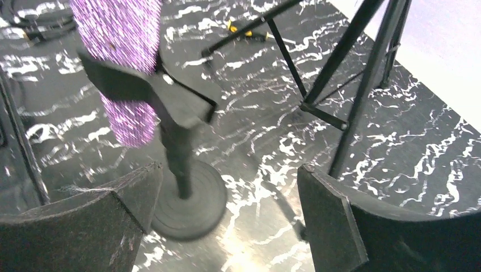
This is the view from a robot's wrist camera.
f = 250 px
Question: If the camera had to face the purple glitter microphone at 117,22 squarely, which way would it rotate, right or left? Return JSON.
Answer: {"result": "left"}

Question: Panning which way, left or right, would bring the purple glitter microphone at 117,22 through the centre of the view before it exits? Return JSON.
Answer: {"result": "left"}

